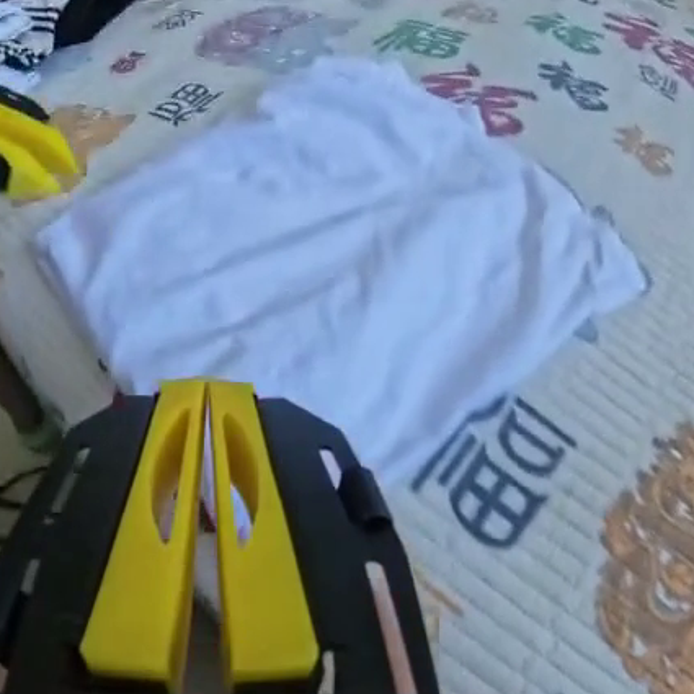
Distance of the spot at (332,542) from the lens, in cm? 7.5 cm.
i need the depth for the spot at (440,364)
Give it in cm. About 25.8 cm.
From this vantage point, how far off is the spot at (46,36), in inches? Roughly 18.1 in.
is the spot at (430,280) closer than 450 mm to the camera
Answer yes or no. yes
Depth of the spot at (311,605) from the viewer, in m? It's roughly 0.064 m from the lens.
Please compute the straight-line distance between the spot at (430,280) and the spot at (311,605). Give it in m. The distance is about 0.236 m.
